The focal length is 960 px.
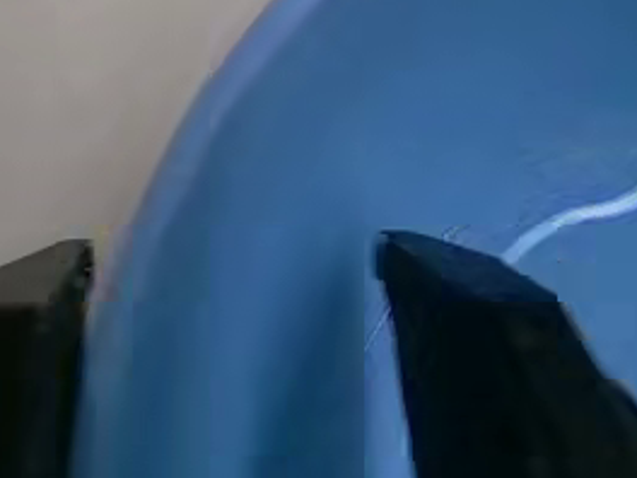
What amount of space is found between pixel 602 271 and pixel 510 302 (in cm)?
4.8

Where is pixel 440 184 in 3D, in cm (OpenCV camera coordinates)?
(1.3, -0.6, 10.9)

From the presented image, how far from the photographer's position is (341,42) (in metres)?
0.08

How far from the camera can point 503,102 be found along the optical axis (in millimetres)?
108

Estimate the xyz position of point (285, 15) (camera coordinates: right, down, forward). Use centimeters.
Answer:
(-0.3, -1.8, 7.5)

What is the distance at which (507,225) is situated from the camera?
116 mm

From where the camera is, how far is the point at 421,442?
3.23 inches

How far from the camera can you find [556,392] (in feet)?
0.23

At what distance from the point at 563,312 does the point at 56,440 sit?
40 mm

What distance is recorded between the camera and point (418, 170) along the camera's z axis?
10.5 centimetres

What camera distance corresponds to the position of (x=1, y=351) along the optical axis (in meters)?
0.07

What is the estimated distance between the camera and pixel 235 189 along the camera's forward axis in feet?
0.26

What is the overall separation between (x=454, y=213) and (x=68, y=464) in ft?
0.19

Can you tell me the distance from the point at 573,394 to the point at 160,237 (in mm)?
32

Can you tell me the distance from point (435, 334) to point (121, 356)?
2.6 centimetres

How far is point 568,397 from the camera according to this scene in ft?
0.23

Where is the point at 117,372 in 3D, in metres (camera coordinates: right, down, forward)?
(-0.015, 0.010, 0.070)
